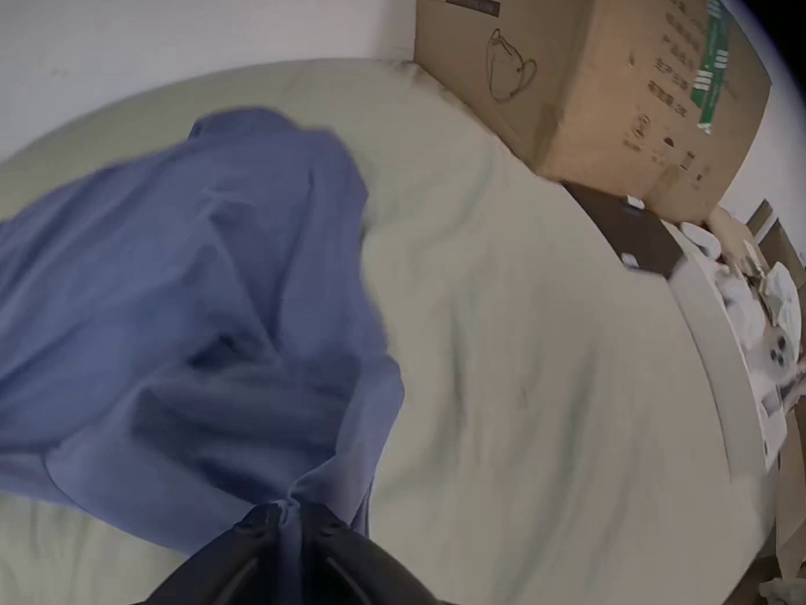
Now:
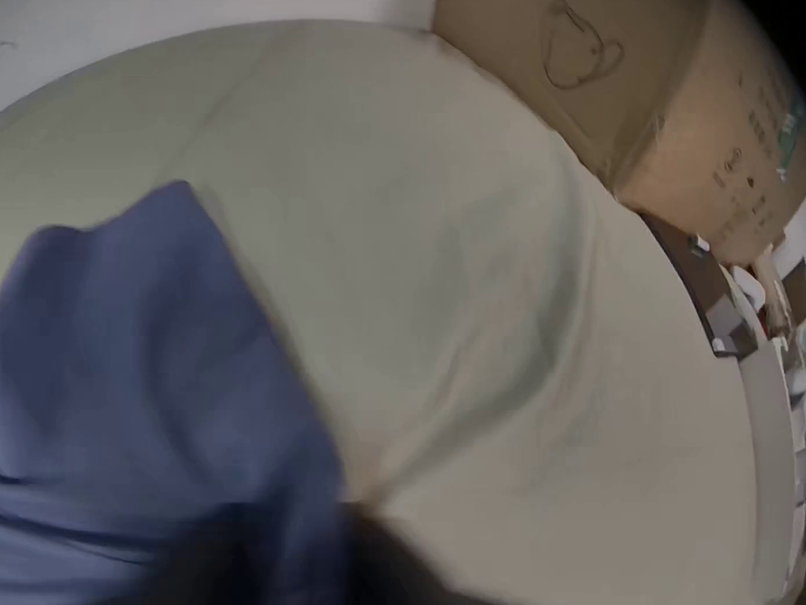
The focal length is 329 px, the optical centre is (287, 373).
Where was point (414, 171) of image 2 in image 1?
[377, 166]
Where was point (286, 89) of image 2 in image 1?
[301, 120]
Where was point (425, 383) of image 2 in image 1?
[377, 251]
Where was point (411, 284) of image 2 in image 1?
[370, 215]
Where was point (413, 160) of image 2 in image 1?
[377, 160]
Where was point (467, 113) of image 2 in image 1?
[420, 127]
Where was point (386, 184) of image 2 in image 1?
[360, 173]
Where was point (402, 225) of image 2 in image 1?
[367, 192]
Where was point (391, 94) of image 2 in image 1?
[368, 120]
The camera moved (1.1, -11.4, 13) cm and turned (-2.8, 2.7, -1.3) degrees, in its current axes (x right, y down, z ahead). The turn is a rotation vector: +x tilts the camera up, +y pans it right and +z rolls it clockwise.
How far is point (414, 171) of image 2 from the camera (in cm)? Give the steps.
Same point in image 1: (377, 166)
Lens distortion: too large to triangulate
Estimated depth: about 16.5 cm
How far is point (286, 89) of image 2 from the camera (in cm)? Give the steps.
Same point in image 1: (301, 120)
Lens distortion: too large to triangulate
Estimated depth: about 21.8 cm
